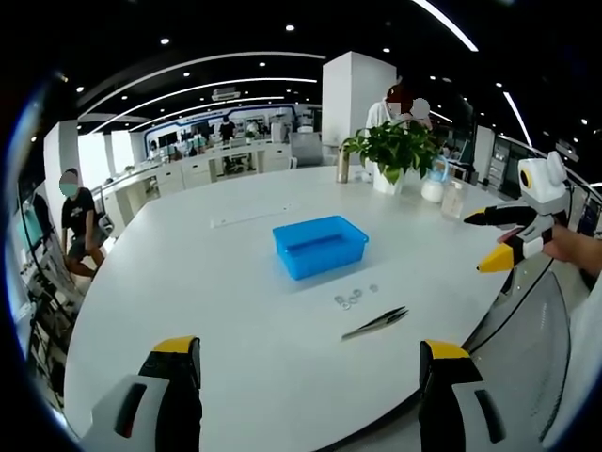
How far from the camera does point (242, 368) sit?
21.7cm

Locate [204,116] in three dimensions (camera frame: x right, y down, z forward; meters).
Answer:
(-2.796, -3.343, 3.865)

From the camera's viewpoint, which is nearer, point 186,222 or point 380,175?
point 186,222

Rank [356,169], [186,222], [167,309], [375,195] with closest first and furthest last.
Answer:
[167,309] → [186,222] → [375,195] → [356,169]

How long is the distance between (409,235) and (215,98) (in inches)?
206.25

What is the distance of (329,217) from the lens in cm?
46.4

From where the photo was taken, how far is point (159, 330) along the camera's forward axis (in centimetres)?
24.7

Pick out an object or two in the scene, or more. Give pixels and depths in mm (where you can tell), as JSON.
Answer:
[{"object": "washers", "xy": [354, 299], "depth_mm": 323}, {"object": "container", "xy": [320, 245]}]

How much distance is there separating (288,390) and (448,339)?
0.826 feet

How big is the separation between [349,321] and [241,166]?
181.17 inches

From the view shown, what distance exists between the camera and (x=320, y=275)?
1.231 feet

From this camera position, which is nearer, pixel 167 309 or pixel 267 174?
pixel 167 309

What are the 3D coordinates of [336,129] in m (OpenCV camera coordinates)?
(0.405, -1.861, 2.839)

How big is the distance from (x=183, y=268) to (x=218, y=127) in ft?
16.925

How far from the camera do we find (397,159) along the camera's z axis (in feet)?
2.114

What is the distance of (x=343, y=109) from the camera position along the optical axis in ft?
8.304

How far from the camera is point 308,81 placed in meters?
3.627

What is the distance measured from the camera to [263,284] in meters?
0.355
